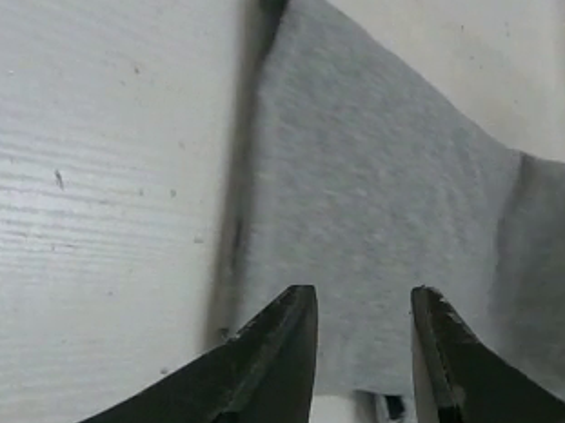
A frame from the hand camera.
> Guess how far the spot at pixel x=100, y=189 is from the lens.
Approximately 240 millimeters.
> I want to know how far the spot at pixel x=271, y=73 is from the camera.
Approximately 304 millimeters.
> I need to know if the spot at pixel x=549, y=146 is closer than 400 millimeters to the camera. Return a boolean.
false
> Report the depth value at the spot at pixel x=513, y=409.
78 millimeters.
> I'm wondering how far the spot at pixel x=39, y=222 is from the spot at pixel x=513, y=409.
Roughly 176 millimeters.
